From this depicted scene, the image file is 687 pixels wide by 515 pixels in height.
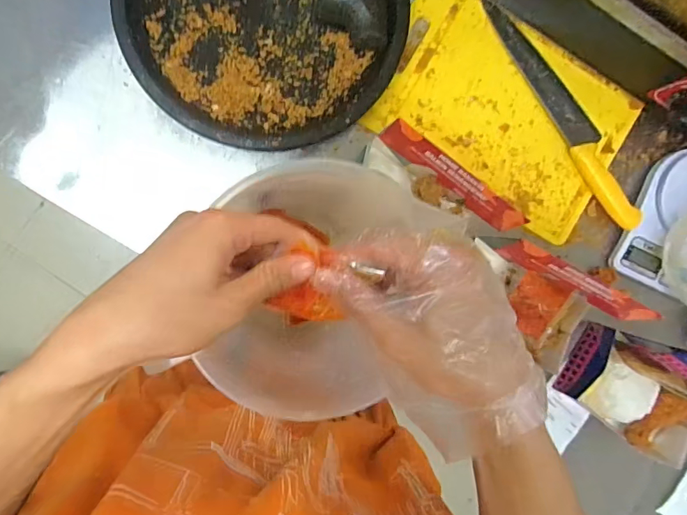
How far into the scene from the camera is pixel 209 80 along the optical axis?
1.785 ft

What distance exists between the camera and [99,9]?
1.786 ft

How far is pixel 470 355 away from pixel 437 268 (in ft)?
0.16

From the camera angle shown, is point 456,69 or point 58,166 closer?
point 58,166

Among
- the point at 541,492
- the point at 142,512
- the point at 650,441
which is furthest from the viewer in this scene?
the point at 650,441

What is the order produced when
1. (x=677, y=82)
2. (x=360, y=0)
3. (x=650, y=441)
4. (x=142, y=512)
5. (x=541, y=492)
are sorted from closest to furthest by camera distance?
(x=142, y=512)
(x=541, y=492)
(x=360, y=0)
(x=677, y=82)
(x=650, y=441)

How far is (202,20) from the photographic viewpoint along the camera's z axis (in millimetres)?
544

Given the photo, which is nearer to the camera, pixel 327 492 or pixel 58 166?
pixel 327 492

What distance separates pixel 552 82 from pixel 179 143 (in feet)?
1.68

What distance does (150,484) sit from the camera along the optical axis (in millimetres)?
250

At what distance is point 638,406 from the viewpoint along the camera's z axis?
0.65 meters

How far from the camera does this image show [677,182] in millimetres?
649

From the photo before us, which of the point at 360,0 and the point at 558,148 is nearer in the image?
the point at 360,0

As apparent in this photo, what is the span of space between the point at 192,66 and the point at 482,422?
0.50m

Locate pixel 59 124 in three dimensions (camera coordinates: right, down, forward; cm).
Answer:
(-36.0, -16.9, 54.3)

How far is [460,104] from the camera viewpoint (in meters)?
0.62

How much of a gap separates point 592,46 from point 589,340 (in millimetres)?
405

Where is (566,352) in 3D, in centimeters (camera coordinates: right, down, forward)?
(29.4, 12.5, 64.3)

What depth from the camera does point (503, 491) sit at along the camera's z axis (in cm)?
28.8

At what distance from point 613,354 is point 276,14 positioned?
0.62 m

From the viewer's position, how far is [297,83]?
1.862 feet

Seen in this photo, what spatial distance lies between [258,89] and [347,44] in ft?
0.41

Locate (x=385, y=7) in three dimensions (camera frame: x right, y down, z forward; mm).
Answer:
(49, -302, 545)
